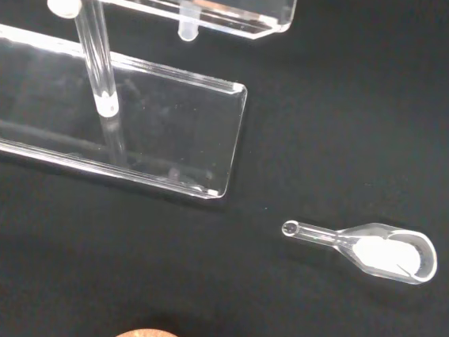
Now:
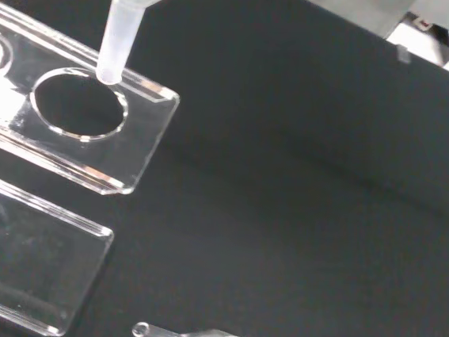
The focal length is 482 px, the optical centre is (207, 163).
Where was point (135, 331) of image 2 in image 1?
[284, 230]
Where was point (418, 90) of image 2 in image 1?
out of view
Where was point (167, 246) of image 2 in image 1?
[306, 132]
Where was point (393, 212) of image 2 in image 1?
out of view
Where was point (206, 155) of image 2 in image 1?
[341, 15]
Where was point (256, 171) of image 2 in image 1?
[406, 25]
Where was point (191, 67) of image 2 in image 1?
out of view
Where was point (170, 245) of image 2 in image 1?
[309, 131]
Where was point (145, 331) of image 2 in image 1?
[295, 230]
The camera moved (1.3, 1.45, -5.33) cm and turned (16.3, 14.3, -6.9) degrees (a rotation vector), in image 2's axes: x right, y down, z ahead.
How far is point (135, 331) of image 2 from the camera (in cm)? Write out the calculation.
In image 1: (284, 230)
Lens distortion: small
With the camera's turn undone = (284, 230) rotated by (-16.3, -14.3, 6.9) degrees = (146, 381)
Shift in y = 381 − 331 = 50 px
Pixels from centre = 381 − 163 = 218 px
Depth = (focal length × move down − pixels from centre × move ahead) / shift = (482 × 1.45 − 218 × (-5.33)) / 50 = (698.9 − (-1161.94)) / 50 = 1860.84 / 50 = 37.2 cm
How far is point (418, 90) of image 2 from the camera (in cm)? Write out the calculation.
In image 1: out of view, so can't triangulate
Depth by eye ≈ 74.8 cm
